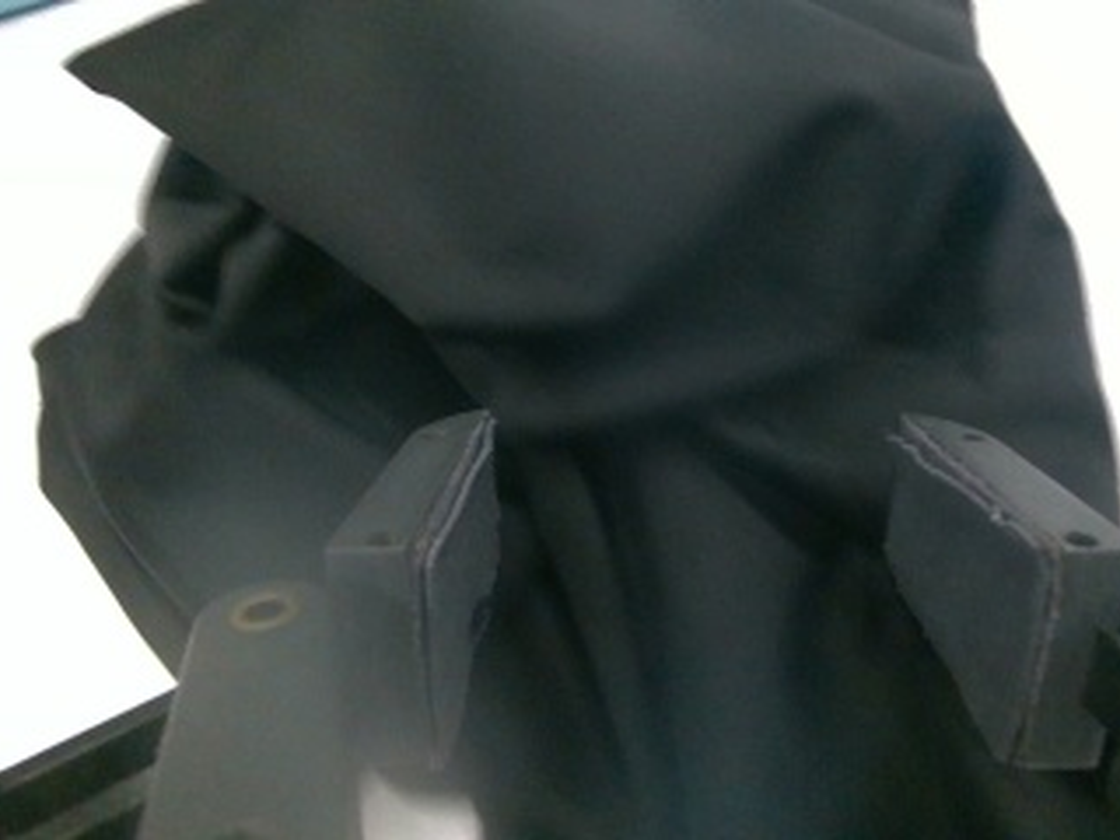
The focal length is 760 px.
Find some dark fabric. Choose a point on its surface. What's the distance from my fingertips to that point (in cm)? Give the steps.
Where the fingertips would meet: at (685, 463), depth ≈ 11.2 cm
Dark fabric: at (666, 225), depth ≈ 13.8 cm
Forward = object depth - fingertip depth = 13.8 - 11.2 = 2.6 cm
Right of the fingertips ≈ -0.1 cm
Down from the fingertips ≈ -4.1 cm
Distance = √(forward² + right² + down²) = √(2.6² + (-0.1)² + (-4.1)²) = 4.9 cm
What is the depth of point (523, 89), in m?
0.146
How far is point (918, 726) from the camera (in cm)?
9.2
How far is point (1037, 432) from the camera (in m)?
0.136
